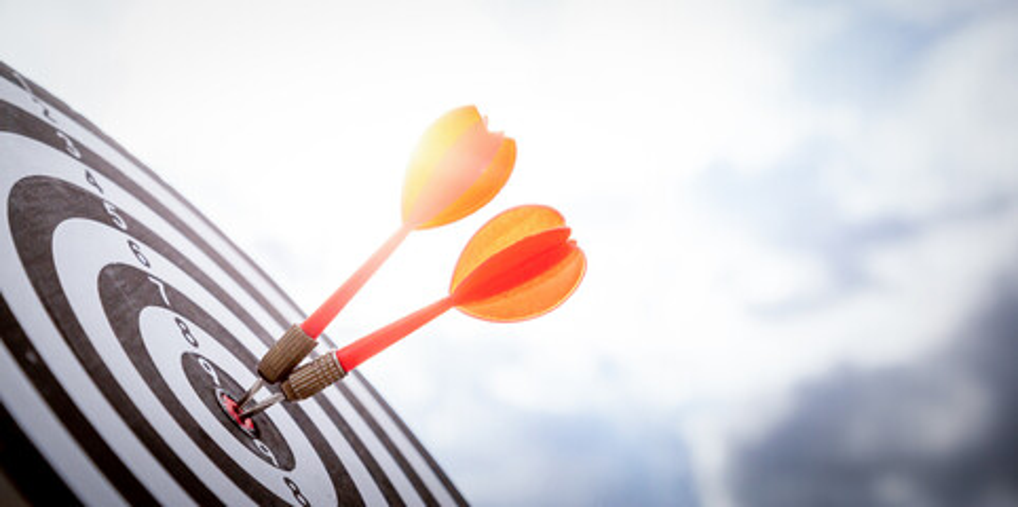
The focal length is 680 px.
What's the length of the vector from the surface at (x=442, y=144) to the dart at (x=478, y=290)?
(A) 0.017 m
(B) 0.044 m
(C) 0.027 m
(B)
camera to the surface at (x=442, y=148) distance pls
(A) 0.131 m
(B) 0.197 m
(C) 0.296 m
(B)
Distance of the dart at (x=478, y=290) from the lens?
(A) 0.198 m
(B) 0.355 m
(A)
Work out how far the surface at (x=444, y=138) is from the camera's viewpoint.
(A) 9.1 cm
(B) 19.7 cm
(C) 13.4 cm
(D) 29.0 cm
(B)
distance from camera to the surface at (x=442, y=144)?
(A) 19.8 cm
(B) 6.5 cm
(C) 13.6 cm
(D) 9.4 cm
(A)
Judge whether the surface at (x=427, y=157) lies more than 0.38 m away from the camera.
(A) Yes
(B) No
(B)
